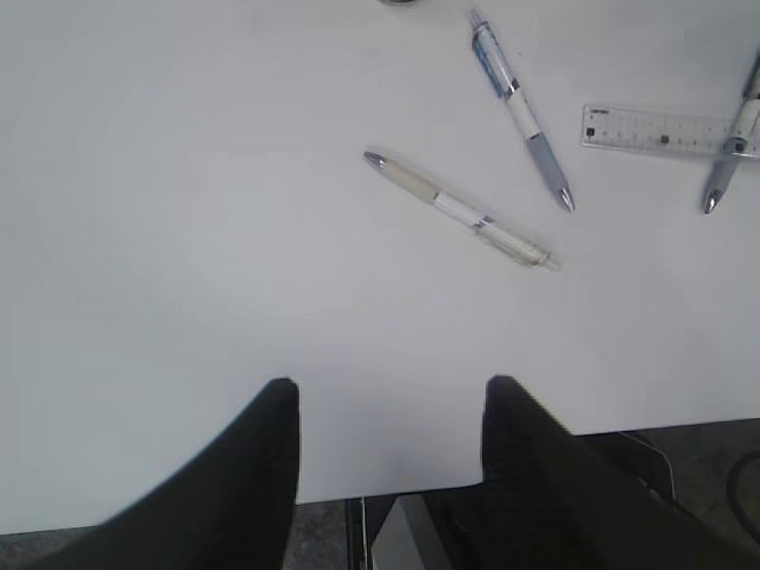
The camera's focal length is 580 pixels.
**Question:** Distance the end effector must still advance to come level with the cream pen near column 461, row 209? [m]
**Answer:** Something like 0.261m.

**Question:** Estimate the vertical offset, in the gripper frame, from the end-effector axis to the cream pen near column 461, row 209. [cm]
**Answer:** Move 2.8cm down.

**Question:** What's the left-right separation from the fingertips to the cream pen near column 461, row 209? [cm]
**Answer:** Just about 4.8cm right.

